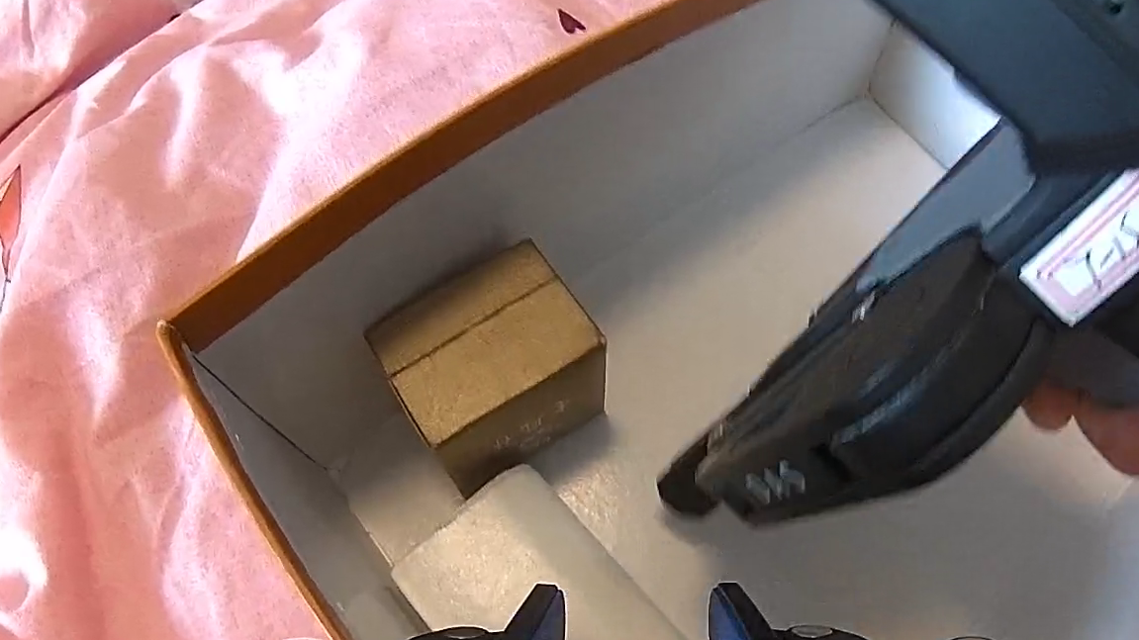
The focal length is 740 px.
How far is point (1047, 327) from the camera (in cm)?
10.1
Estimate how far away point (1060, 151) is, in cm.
8.8
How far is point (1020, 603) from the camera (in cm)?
24.2
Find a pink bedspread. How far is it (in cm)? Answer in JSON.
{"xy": [141, 45], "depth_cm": 30.9}
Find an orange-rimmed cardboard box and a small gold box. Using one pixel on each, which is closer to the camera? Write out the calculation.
Orange-rimmed cardboard box: pixel (702, 169), depth ≈ 27.3 cm
Small gold box: pixel (493, 361), depth ≈ 20.5 cm
Depths: 20.5 < 27.3
Closer to the camera: small gold box
